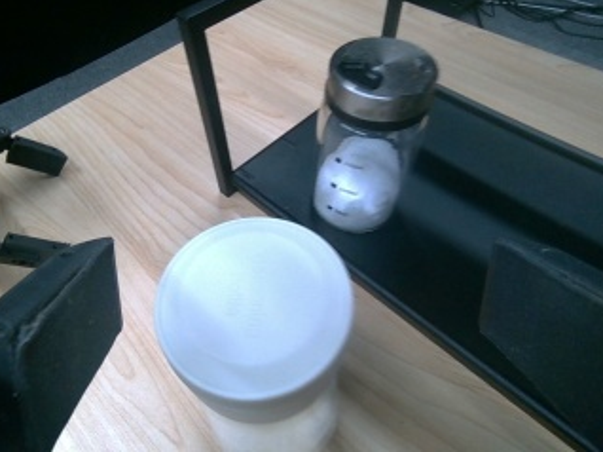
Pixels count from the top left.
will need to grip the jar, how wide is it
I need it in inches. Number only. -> 2.1
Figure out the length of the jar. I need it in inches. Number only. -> 4.5
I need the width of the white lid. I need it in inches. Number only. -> 2.1
